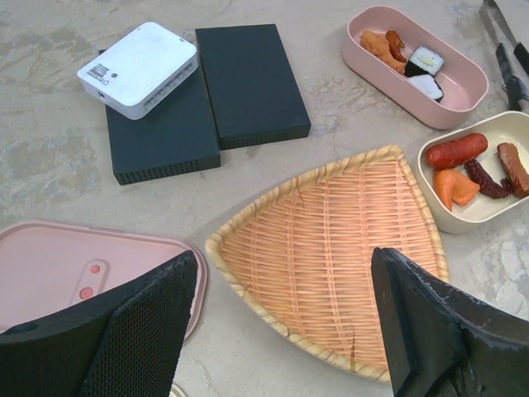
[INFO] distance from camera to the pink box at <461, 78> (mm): 491
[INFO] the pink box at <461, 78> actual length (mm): 194
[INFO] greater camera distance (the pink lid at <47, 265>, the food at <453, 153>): food
